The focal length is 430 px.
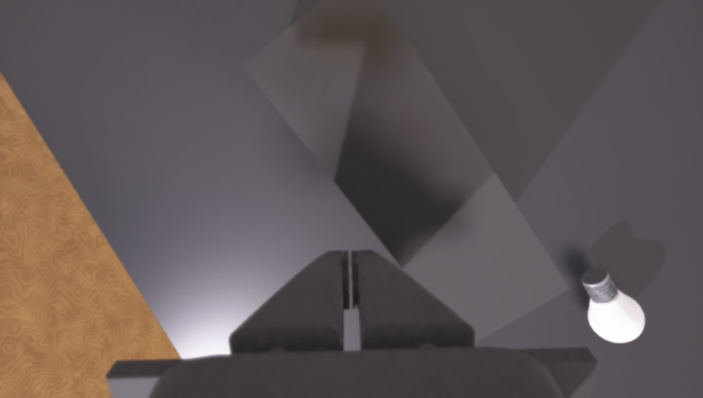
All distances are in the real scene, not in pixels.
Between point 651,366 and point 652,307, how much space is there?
0.044m

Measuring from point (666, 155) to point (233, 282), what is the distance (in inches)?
9.41

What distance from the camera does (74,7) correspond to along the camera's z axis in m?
0.198

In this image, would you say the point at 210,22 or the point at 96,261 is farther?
the point at 96,261

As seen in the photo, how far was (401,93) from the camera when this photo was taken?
139 mm

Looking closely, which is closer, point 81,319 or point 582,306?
point 582,306

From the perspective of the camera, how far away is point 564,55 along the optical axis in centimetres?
20.4

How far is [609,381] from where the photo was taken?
0.269 metres

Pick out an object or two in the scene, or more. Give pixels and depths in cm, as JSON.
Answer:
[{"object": "bulb", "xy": [611, 308], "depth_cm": 22.7}]

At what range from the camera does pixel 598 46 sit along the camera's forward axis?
203mm

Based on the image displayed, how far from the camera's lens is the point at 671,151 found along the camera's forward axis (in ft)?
0.721

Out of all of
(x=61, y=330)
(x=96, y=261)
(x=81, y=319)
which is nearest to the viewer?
(x=61, y=330)

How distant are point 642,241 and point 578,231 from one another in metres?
0.036

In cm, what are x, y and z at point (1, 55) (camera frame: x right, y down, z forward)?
(-16.5, -6.8, 20.5)

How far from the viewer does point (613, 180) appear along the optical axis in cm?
22.5

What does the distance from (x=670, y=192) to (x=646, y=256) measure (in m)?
0.038

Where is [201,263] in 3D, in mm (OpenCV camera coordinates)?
(-84, 36, 242)

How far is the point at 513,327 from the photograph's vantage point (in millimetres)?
256
